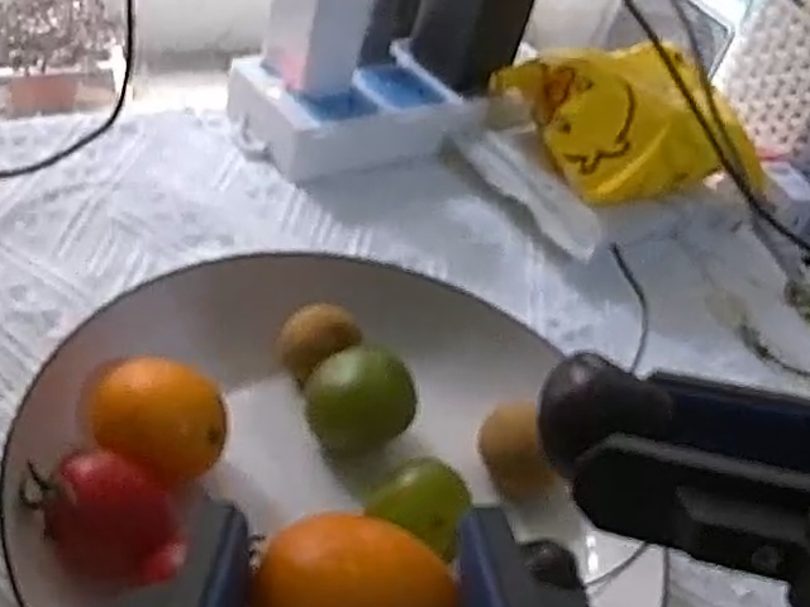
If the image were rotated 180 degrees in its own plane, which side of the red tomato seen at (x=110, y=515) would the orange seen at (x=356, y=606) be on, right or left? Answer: left
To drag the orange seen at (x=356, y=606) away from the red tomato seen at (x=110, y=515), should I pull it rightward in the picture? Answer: yes
